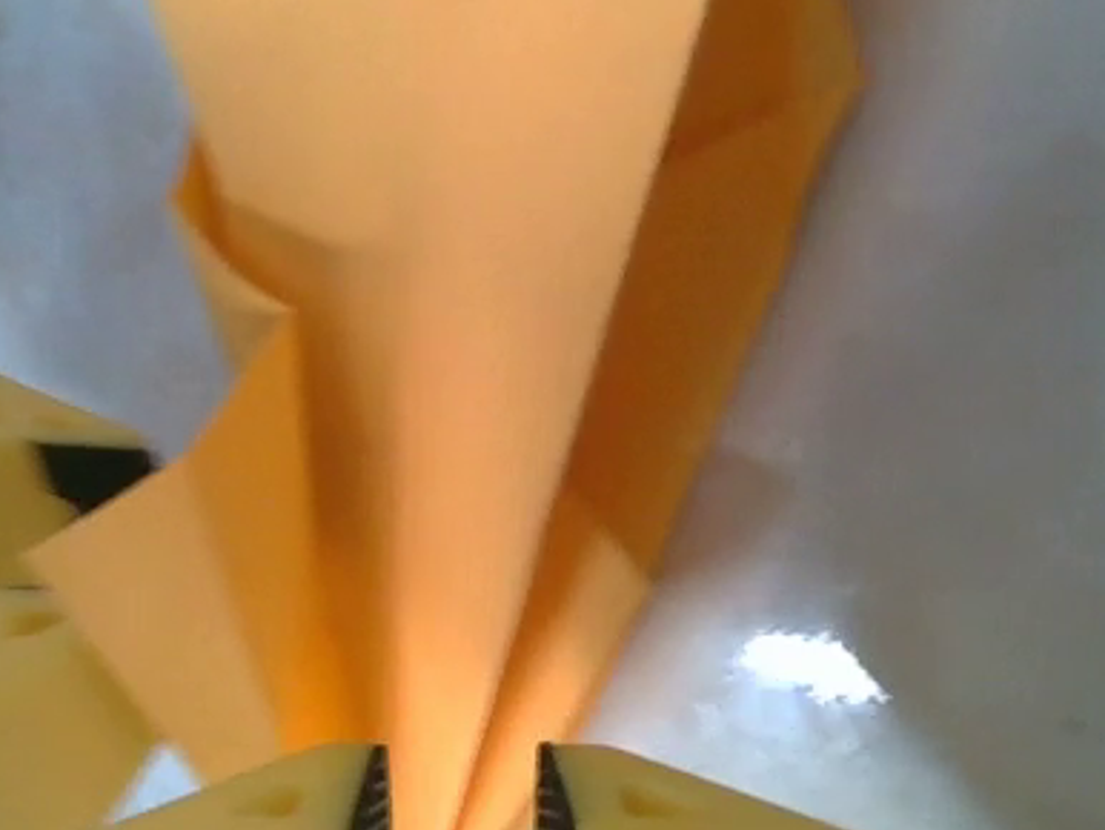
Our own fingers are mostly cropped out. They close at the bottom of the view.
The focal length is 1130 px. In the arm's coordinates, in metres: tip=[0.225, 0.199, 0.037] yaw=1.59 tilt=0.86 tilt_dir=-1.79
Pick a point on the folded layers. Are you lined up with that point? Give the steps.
Folded layers: at (459, 104)
Where the gripper would land if lowered straight down: (685, 673)
Offset right in the image ≈ -0.025 m
Offset up in the image ≈ 0.054 m
Image right, in the arm's axes = (cos(yaw), sin(yaw)) = (cos(1.59), sin(1.59)) = (-0.019, 1.000)
Image up, in the arm's axes = (-sin(yaw), cos(yaw)) = (-1.000, -0.019)
Move = offset right × image right + offset up × image up = -0.025 × (-0.019, 1.000) + 0.054 × (-1.000, -0.019) = (-0.054, -0.026) m
Goal = tip + move = (0.225, 0.199) + (-0.054, -0.026) = (0.171, 0.173) m
Length of the move = √((-0.054)² + (-0.026)²) = 0.060 m
Lined up (within 0.02 m)? 0.060 ≥ 0.02, so no
